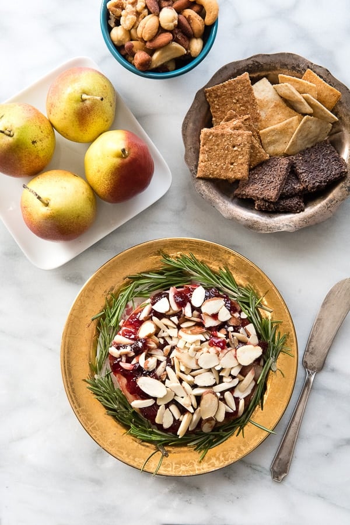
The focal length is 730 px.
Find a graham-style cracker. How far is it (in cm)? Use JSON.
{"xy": [233, 99], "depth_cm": 59.0}
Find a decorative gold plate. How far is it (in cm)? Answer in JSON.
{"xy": [87, 343], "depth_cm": 60.6}
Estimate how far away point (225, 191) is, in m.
0.613
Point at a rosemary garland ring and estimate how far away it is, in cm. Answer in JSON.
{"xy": [148, 288], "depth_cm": 61.1}
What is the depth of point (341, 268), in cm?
62.8
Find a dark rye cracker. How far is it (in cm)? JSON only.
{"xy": [265, 180], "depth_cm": 59.3}
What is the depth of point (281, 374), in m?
0.595
